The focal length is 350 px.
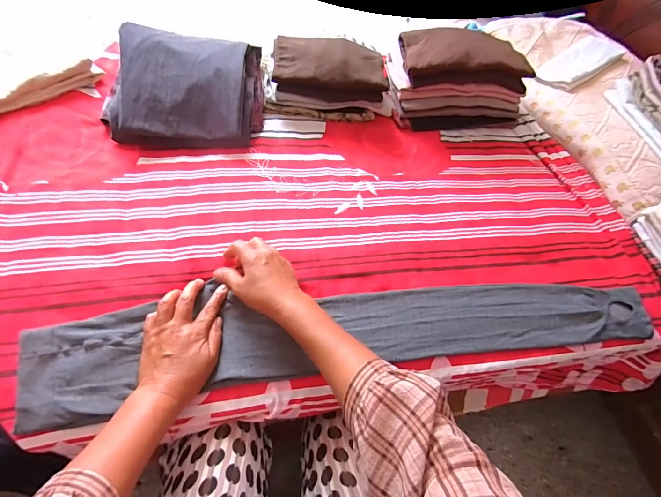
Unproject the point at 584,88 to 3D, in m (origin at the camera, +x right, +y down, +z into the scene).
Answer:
(0.619, -0.388, 0.863)

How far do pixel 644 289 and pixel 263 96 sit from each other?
795 millimetres

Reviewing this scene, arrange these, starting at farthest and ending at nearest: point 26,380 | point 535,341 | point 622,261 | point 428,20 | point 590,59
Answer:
point 428,20, point 590,59, point 622,261, point 535,341, point 26,380

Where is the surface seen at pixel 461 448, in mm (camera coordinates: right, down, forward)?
(112, 171, 303)

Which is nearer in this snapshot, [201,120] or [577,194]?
[201,120]

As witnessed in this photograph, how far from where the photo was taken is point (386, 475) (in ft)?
1.042

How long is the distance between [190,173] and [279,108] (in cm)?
25.2

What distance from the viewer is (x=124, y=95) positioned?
0.626 m

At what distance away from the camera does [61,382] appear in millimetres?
422

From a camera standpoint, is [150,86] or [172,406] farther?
[150,86]

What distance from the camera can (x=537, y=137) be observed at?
2.730ft

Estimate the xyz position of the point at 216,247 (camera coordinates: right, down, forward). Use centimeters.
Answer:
(-17.7, -0.1, 55.2)

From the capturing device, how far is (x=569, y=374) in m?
0.660

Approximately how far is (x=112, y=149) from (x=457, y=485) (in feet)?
2.332

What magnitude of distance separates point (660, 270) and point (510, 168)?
1.039 feet

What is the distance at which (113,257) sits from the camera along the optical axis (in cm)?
52.0

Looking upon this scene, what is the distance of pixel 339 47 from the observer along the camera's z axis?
2.438ft

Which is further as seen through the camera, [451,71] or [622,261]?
[451,71]

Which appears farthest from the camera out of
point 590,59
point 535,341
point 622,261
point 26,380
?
point 590,59

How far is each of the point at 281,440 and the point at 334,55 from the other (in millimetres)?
939

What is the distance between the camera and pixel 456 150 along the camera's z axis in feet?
2.542

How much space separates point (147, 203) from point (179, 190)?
0.183 feet

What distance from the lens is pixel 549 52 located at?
0.949m
